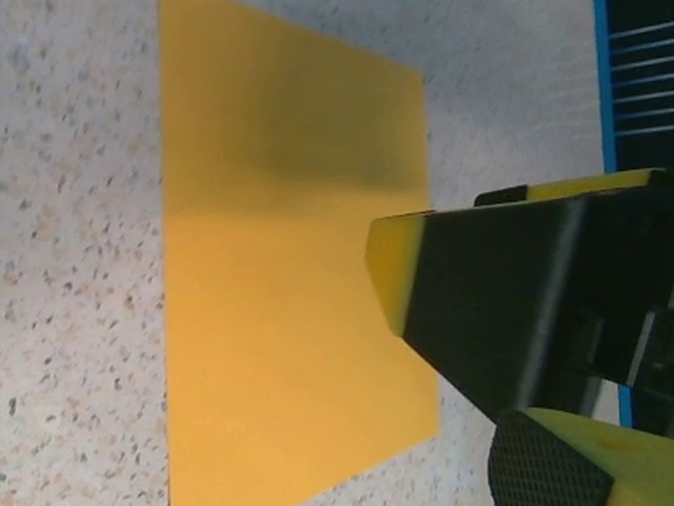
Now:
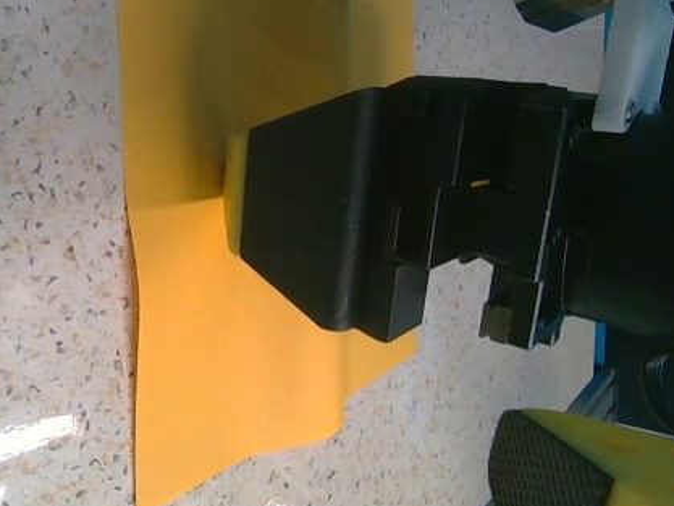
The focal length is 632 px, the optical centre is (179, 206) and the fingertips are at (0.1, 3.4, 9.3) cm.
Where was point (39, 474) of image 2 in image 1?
[96, 498]
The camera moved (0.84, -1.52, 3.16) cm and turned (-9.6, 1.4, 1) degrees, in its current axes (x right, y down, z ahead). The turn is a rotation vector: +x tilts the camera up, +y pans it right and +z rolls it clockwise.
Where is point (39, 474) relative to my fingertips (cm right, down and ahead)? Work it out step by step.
Same point in image 1: (96, 498)
Lens distortion: small
Corrected for the turn = (96, 498) rotated by (9.6, -1.4, -1) degrees = (90, 380)
Shift in y = 380 - 474 = -94 px
Pixels from centre = 380 - 206 = 174 px
Depth = (focal length * move down - pixels from centre * move ahead) / shift = (632 * (-1.52) - 174 * 3.16) / (-94) = (-960.64 - 549.84) / (-94) = -1510.48 / (-94) = 16.1 cm
Right of the camera = (x - centre x) * depth / focal length = (39 - 179) * 16.1 / 632 = -3.6 cm
Down from the camera = (y - centre y) * depth / focal length = (474 - 206) * 16.1 / 632 = 6.8 cm
From the fingertips = (right, down, depth) - fingertips = (-3.6, 6.8, 16.1) - (0.1, 3.4, 9.3) = (-3.7, 3.4, 6.8) cm
If I closed now, would that point be between the fingertips? no
